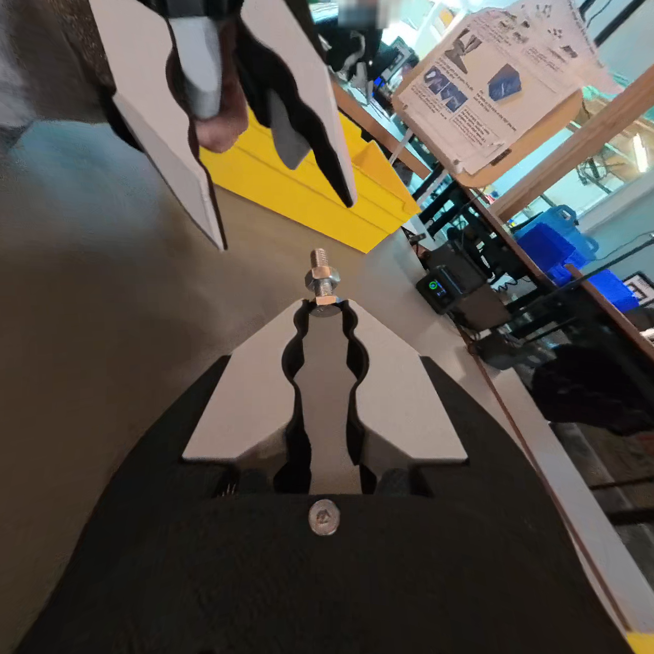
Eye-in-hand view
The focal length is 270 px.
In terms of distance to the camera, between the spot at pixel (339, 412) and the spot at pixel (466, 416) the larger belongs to the spot at pixel (339, 412).
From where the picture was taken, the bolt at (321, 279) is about 0.15 metres away.
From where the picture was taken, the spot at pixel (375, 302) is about 0.38 metres away.
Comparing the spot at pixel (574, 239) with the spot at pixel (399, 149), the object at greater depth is the spot at pixel (574, 239).
